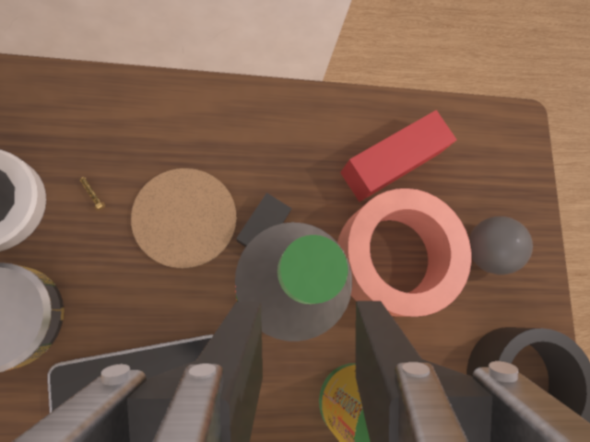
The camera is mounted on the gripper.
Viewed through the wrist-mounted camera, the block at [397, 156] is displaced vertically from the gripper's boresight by 57 millimeters up.
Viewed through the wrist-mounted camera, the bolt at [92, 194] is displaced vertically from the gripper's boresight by 22 millimeters up.
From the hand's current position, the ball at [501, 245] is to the right.
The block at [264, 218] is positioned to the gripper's left.
